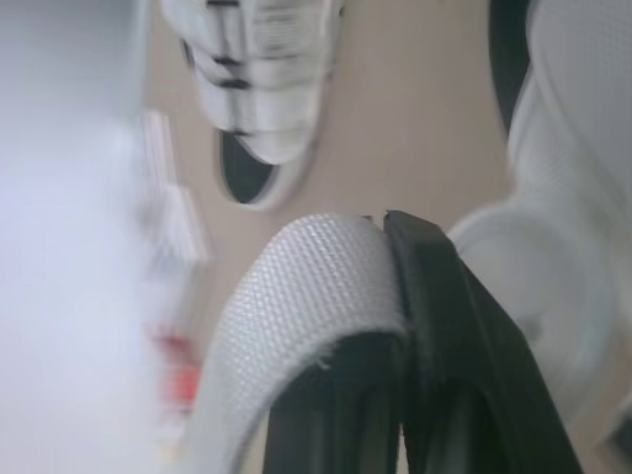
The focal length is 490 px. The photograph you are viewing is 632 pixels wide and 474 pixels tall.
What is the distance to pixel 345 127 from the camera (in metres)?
0.25

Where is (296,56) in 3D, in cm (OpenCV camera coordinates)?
(-0.9, -8.9, 23.4)

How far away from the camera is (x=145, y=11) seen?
0.68 meters

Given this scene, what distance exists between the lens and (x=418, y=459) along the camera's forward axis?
6.5cm

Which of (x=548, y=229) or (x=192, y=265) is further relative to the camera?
(x=192, y=265)

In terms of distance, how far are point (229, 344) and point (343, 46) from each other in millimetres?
206

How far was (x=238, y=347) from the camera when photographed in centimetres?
6.4

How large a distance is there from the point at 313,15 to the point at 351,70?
3.2cm

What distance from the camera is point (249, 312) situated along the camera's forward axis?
0.215 ft

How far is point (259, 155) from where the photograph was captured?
257 mm

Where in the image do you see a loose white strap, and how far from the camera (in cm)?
(299, 276), 6.4 cm

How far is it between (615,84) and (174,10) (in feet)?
0.69

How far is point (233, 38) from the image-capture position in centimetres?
22.3

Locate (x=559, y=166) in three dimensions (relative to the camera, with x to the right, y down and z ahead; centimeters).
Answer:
(5.6, -1.6, 10.7)

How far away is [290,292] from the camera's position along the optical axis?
6.3cm

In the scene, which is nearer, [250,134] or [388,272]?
[388,272]

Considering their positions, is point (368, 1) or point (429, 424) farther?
point (368, 1)
